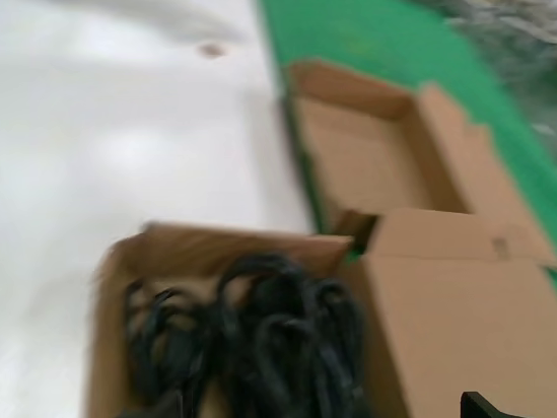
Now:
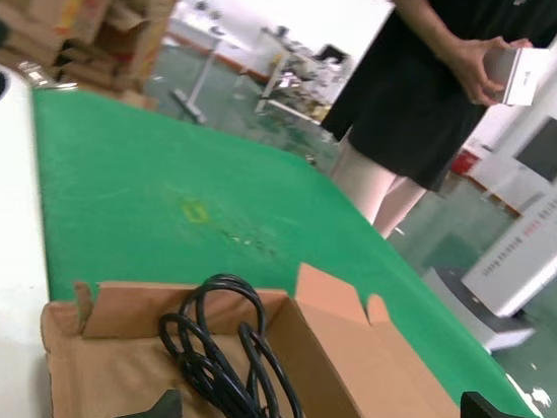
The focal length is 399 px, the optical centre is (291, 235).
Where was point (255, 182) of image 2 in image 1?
[400, 33]
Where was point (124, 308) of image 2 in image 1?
[320, 78]
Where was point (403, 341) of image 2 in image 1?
[497, 160]
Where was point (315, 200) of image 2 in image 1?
[449, 55]
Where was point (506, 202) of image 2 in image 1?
out of view
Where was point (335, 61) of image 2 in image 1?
out of view
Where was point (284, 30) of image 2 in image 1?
out of view
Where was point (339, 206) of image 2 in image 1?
[471, 63]
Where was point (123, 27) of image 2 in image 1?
out of view
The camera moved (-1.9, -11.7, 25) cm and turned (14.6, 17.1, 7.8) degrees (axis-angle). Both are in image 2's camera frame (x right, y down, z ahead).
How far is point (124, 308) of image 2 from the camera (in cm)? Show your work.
In image 1: (320, 78)
Lens distortion: small
With the camera's turn undone = (320, 78) rotated by (-14.6, -17.1, -7.8) degrees = (187, 190)
Parallax in y = 190 − 308 = -118 px
Pixels from centre = 190 − 235 = -45 px
Depth = (focal length × move down − pixels from centre × move ahead) / parallax = (399 × (-11.7) − (-45) × 25) / (-118) = (-4668.3 − (-1125)) / (-118) = -3543.3 / (-118) = 30.0 cm
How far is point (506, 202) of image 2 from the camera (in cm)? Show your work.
In image 1: out of view, so can't triangulate
Depth ≈ 561.7 cm
